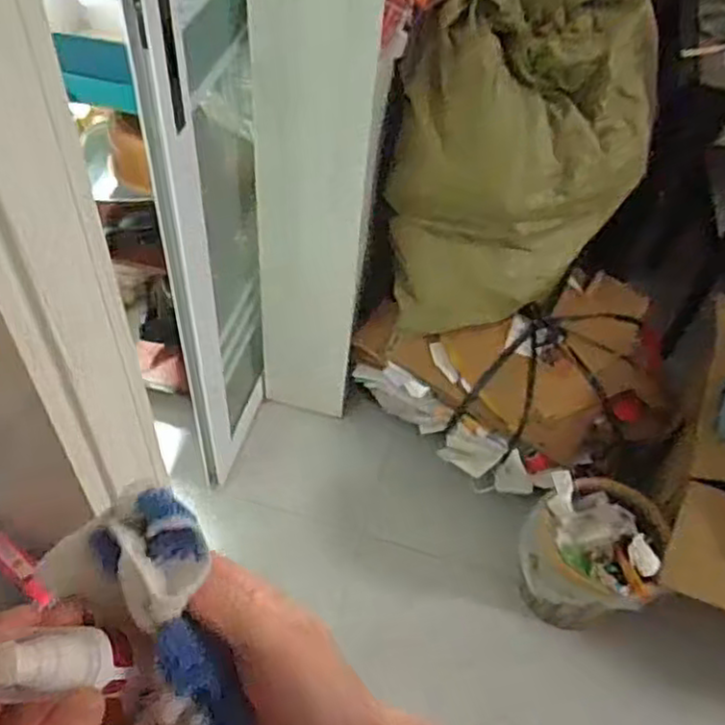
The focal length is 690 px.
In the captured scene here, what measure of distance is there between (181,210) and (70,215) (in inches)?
29.81

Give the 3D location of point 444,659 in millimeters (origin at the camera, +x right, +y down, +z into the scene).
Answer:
(193, 747, 1730)

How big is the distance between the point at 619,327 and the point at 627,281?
161mm

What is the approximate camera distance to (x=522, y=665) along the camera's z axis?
65.90 inches

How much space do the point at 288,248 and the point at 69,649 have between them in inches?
59.71

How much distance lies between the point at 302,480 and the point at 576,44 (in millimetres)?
1100

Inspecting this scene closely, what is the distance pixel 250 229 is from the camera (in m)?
1.575

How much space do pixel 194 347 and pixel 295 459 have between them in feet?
1.784

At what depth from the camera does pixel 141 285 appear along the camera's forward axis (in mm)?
2123

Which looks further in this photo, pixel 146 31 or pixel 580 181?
pixel 580 181

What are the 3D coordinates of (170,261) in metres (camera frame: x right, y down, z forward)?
(-0.332, -0.169, 1.158)

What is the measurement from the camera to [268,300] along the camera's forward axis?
1789mm

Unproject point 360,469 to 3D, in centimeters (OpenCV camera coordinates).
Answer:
(-2.0, 28.3, 179.2)

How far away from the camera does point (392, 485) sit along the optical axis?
177.9cm

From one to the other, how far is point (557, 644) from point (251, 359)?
3.388 ft

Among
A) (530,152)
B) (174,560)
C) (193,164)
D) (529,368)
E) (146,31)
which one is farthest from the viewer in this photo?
(529,368)

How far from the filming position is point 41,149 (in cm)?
33.2

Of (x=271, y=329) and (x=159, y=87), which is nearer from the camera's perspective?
(x=159, y=87)

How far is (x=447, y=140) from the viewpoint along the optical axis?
1.418 m

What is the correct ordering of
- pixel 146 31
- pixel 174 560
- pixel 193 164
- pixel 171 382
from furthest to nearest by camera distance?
1. pixel 171 382
2. pixel 193 164
3. pixel 146 31
4. pixel 174 560

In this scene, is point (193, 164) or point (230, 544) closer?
point (193, 164)

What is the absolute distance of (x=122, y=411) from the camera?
0.487 metres

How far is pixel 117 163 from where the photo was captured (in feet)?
4.633
